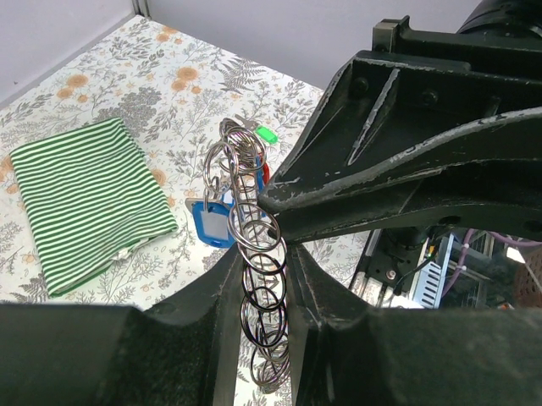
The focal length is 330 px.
The point at 82,101 lies at roughly 64 centimetres from the camera.
From the point at 312,101 to the point at 279,93 it is 7 centimetres.
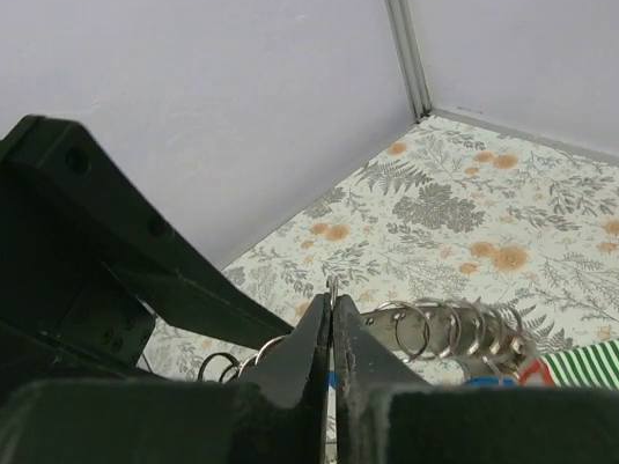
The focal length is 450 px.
The point at 496,286 lies at roughly 57 centimetres from the camera.
From the point at 348,122 to the point at 328,257 it is 32 centimetres.
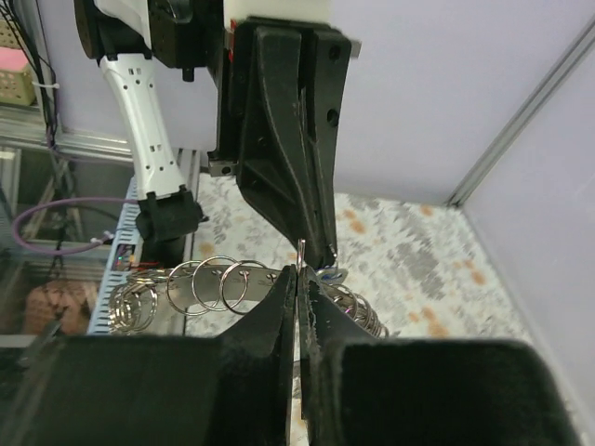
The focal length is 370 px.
The point at 388,243 lies at roughly 83 centimetres from the camera.
From the point at 388,243 to the point at 575,68 it is 54 centimetres.
